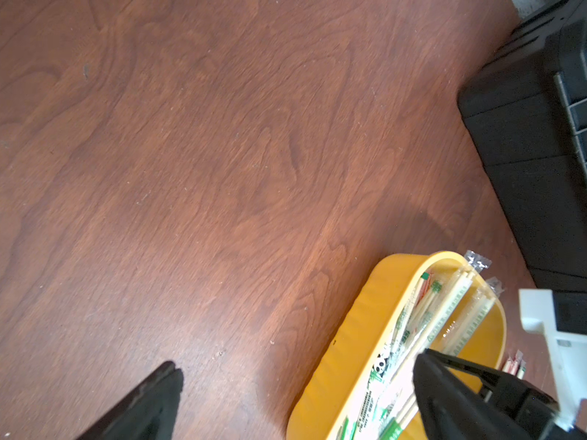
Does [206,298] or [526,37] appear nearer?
[206,298]

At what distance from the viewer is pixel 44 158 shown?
0.530ft

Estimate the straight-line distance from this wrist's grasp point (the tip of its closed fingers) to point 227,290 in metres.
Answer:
0.126

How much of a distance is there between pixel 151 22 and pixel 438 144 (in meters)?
0.297

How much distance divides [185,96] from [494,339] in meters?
0.365

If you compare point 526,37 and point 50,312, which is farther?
point 526,37

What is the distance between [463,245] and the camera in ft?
1.031

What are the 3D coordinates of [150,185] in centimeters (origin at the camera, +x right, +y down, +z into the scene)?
(-10.3, -2.3, 18.3)

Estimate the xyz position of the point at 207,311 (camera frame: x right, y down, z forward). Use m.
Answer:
(-0.069, 0.069, 0.201)

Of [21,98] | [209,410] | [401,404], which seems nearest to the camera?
[21,98]

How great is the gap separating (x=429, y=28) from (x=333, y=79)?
0.145 metres

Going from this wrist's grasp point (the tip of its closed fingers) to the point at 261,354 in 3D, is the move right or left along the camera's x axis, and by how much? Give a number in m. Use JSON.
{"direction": "left", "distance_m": 0.031}

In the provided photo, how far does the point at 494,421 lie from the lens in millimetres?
62

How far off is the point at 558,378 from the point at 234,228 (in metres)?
0.265

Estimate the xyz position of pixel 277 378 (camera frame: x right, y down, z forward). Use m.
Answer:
(-0.015, 0.137, 0.226)

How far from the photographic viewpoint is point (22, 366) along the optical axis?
0.162 metres

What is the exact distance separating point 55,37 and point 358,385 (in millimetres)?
301

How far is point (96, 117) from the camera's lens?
0.557 feet

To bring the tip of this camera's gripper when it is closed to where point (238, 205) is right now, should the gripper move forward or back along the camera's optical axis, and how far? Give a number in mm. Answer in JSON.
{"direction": "forward", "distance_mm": 112}

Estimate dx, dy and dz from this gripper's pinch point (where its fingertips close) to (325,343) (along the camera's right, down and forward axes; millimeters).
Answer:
(29, 63, 149)

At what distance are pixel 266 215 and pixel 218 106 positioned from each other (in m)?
0.089

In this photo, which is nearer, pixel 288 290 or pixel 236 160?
pixel 236 160

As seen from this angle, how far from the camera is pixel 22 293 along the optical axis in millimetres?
160

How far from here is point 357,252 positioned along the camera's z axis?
0.252 meters

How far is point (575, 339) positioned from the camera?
172mm

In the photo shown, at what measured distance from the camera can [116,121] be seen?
0.174m

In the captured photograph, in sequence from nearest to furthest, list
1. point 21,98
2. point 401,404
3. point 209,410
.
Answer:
point 21,98
point 209,410
point 401,404
